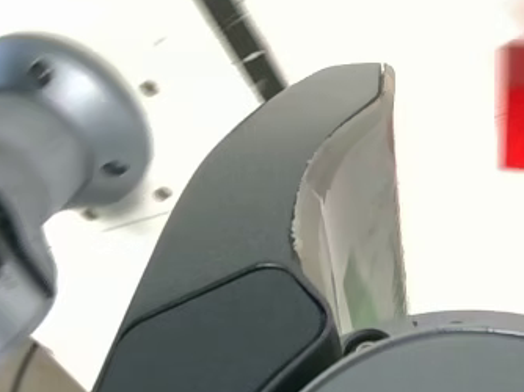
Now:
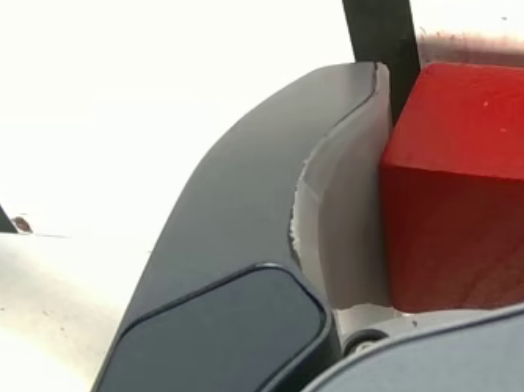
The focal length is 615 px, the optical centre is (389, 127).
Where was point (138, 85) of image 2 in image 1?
out of view
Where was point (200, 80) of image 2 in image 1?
out of view
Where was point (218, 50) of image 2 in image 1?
out of view
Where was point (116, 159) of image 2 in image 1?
[433, 54]
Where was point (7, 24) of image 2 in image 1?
out of view
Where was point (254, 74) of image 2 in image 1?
out of view
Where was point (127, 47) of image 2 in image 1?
out of view
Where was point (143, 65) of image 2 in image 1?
out of view
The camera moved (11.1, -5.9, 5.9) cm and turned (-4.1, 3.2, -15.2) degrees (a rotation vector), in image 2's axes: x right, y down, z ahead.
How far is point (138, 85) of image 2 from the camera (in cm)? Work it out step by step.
Same point in image 1: out of view, so can't triangulate
Depth by eye ~ 19.3 cm
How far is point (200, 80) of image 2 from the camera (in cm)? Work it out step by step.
Same point in image 1: out of view, so can't triangulate
Depth by eye ~ 18.6 cm
